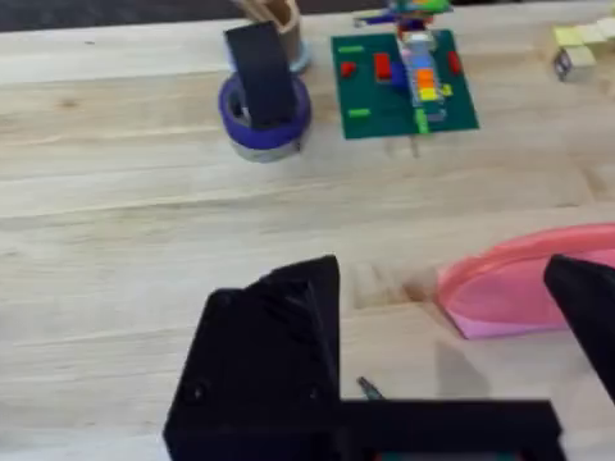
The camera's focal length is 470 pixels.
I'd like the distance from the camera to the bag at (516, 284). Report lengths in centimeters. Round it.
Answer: 39cm.
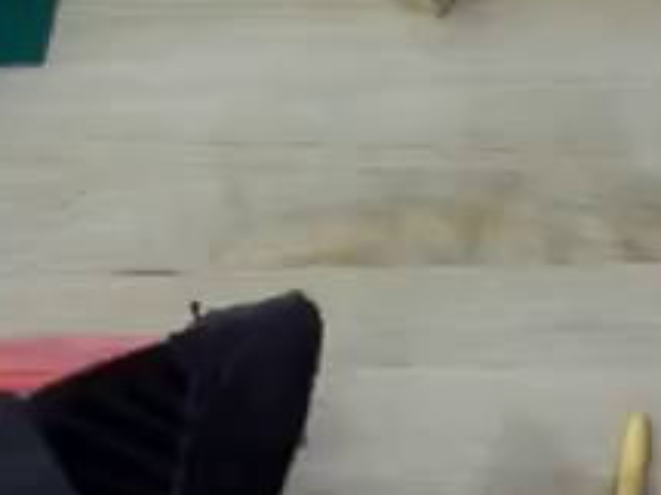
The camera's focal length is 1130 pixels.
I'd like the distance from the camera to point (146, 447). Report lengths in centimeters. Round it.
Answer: 15cm.
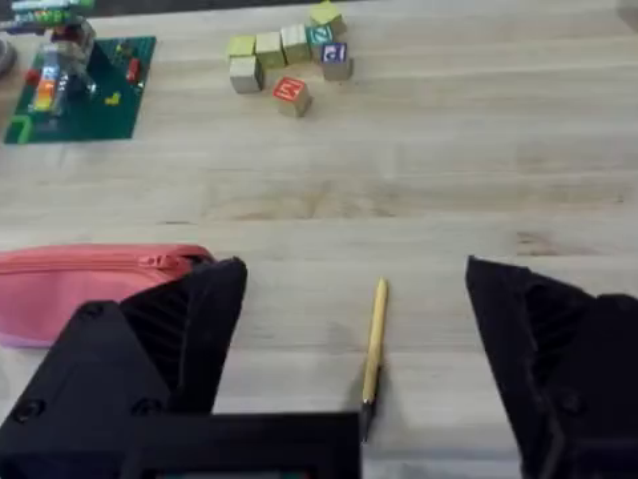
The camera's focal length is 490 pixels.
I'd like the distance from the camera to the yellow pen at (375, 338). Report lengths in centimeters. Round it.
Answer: 44cm.
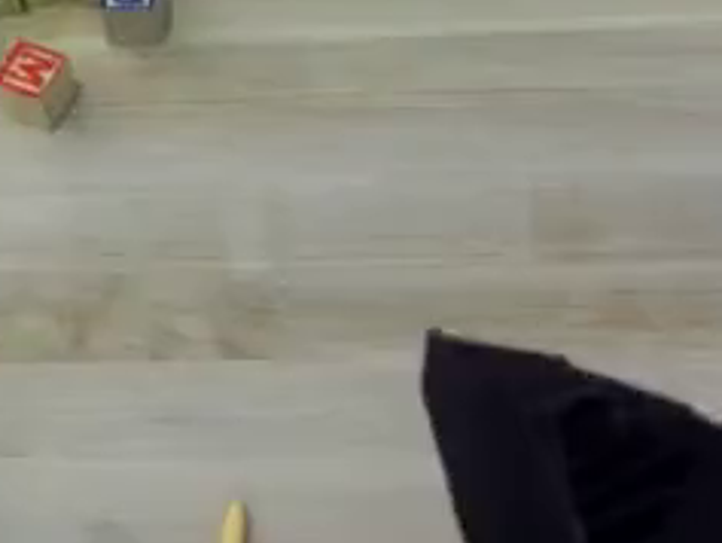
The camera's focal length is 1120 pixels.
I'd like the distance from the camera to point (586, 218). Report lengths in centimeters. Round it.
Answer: 56cm.
